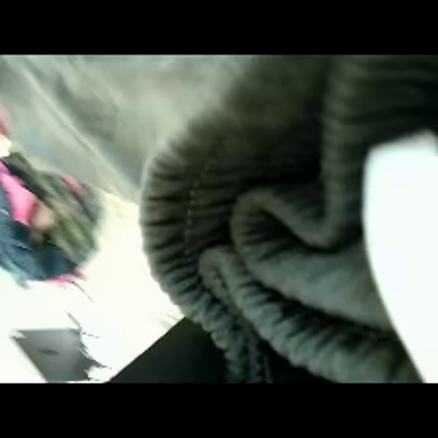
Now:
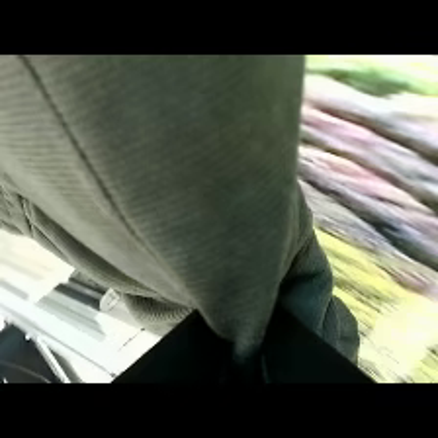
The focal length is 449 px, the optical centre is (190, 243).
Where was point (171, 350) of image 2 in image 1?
on the gripper
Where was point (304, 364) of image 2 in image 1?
on the gripper
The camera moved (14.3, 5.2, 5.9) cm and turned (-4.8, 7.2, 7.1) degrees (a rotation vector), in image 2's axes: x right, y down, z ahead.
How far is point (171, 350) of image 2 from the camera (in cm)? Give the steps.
Same point in image 1: it moves with the camera, so can't triangulate
Estimated depth ≈ 11.3 cm
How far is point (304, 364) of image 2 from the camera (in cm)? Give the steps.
Same point in image 1: it moves with the camera, so can't triangulate
Estimated depth ≈ 10.6 cm
